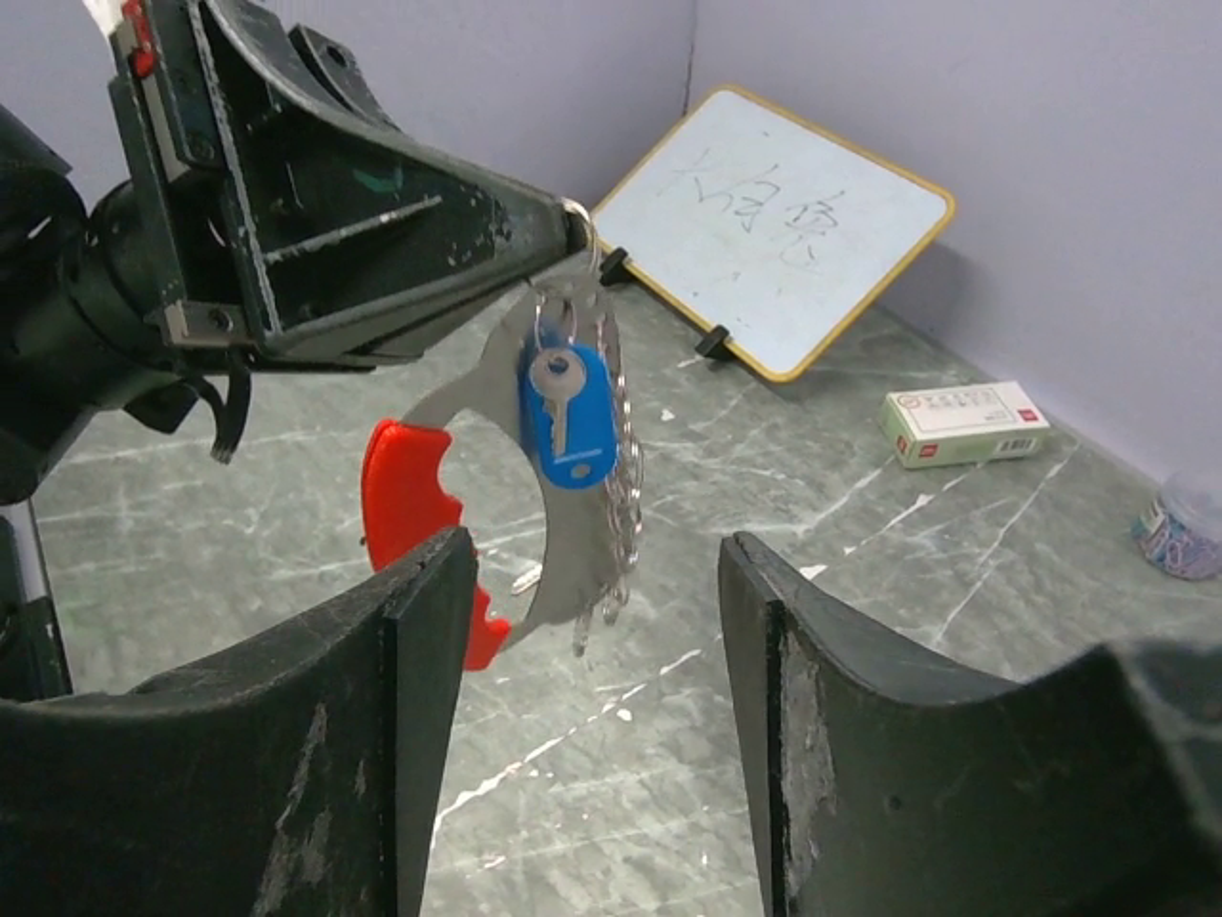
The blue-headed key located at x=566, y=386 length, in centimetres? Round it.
roughly 4 centimetres

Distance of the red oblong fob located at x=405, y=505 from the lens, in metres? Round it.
roughly 0.19 metres

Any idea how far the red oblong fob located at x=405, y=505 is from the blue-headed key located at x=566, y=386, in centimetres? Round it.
roughly 5 centimetres

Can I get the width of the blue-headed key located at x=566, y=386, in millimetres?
roughly 23 millimetres

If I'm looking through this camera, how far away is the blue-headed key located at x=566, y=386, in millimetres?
roughly 192 millimetres

